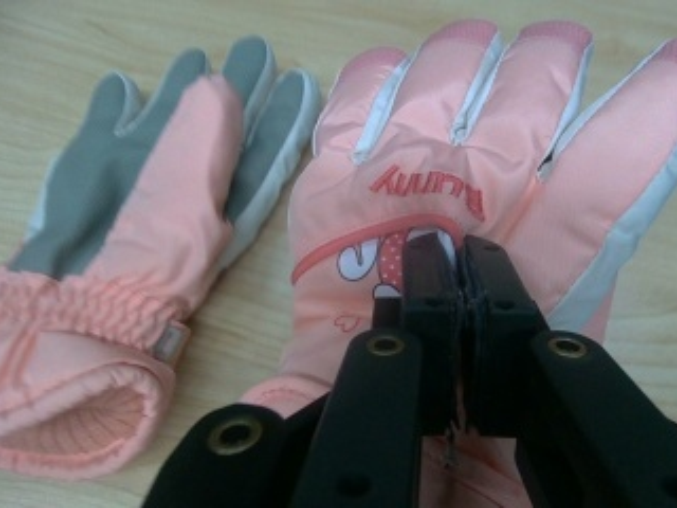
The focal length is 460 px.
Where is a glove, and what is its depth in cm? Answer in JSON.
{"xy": [172, 170], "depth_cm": 18.3}
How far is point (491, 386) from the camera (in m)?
0.079
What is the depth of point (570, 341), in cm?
7.4
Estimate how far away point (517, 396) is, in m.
0.079
